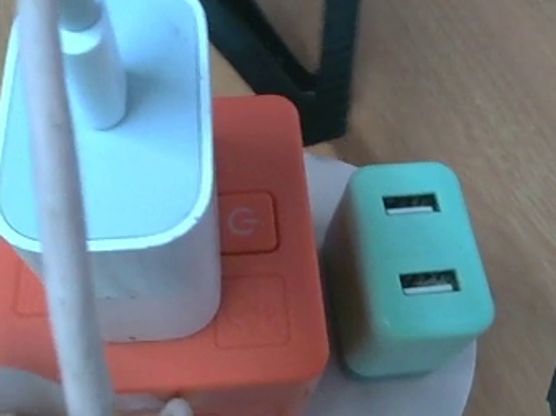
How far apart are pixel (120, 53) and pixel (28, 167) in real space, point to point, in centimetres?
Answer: 2.1 cm
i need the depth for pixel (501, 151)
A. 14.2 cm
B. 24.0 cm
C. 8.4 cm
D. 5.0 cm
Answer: B. 24.0 cm
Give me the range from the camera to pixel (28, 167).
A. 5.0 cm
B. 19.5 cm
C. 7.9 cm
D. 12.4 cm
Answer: C. 7.9 cm
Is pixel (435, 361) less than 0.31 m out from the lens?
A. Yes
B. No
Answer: A. Yes
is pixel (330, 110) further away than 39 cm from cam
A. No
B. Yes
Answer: A. No
